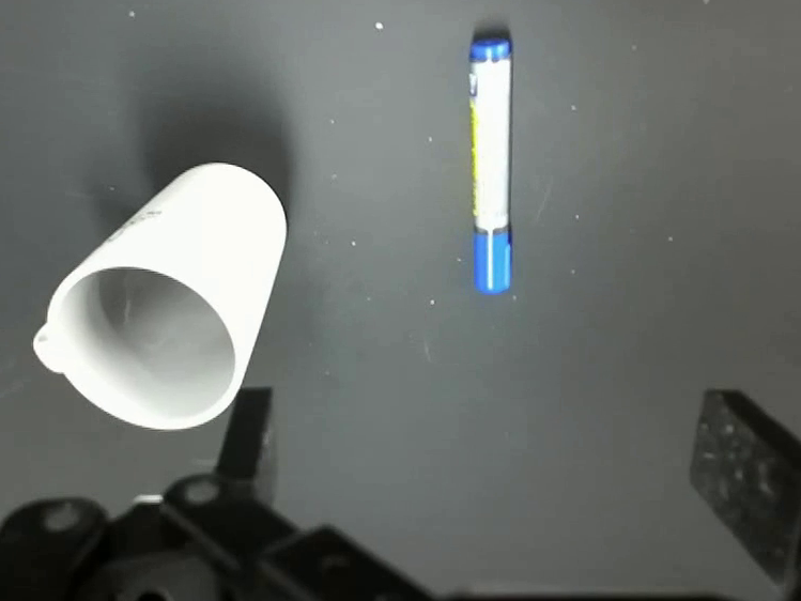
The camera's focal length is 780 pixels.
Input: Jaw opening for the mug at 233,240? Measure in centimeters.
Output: ~7.7 cm
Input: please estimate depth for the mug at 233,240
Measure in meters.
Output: ~0.352 m
